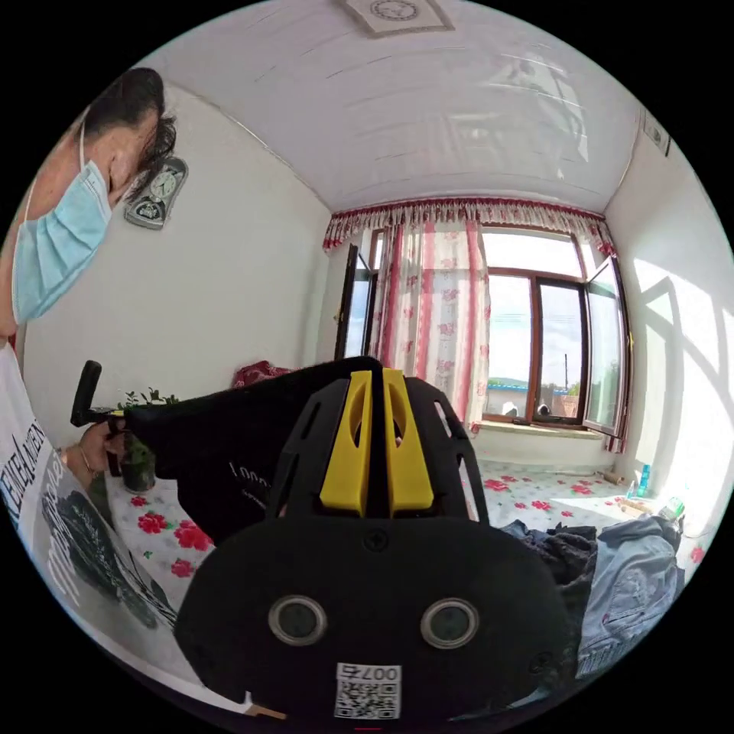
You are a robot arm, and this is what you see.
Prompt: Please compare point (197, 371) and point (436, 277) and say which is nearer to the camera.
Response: point (197, 371)

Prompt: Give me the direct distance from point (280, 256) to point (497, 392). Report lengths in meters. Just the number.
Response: 2.62

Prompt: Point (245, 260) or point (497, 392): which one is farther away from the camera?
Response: point (497, 392)

